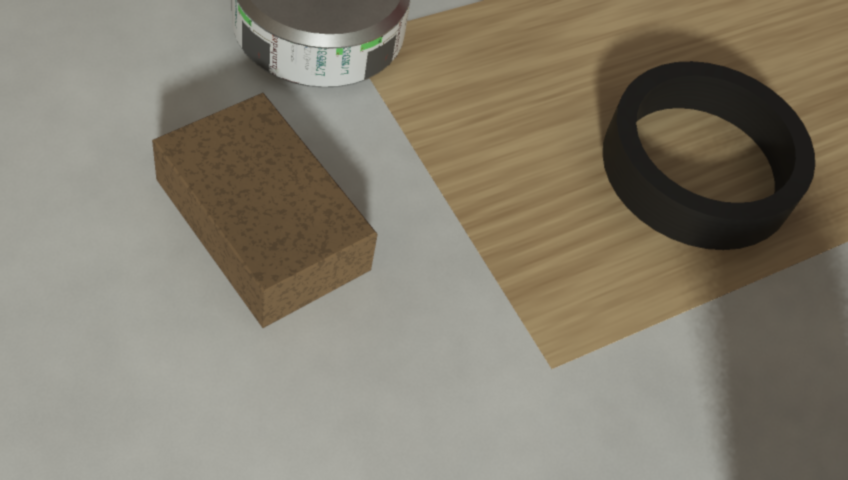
The box seen at (264, 208) — depth, in mm?
=> 428 mm
Say which is nearer to the lens: the point at (433, 434) or the point at (448, 130).
=> the point at (433, 434)
distance the box seen at (264, 208) and the point at (240, 238)
Answer in mm.
=> 17 mm
How far into the scene is the point at (300, 357), counting from the camera, in mm?
=> 425 mm
What's the distance between the point at (2, 185) and the point at (448, 130), in mm?
=> 200 mm
Range to the point at (240, 238), in mm?
=> 418 mm
which is nearer, the point at (371, 231) or the point at (298, 115)
=> the point at (371, 231)
